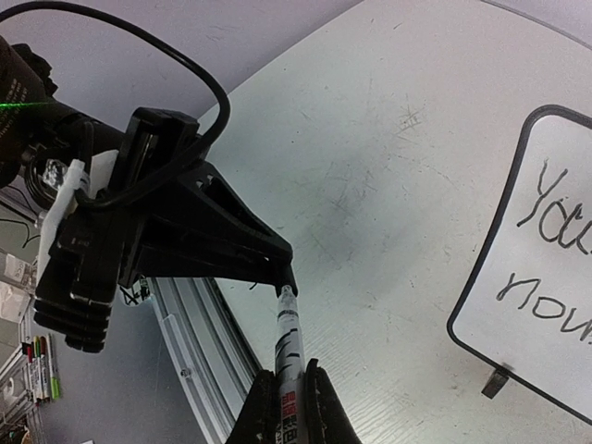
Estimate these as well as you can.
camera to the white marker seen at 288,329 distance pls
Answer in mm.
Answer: 110 mm.
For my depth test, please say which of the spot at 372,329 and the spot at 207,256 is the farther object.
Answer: The spot at 372,329.
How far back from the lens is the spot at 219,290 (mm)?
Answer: 401 mm.
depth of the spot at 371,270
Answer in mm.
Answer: 331 mm.
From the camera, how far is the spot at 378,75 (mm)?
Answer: 457 mm.
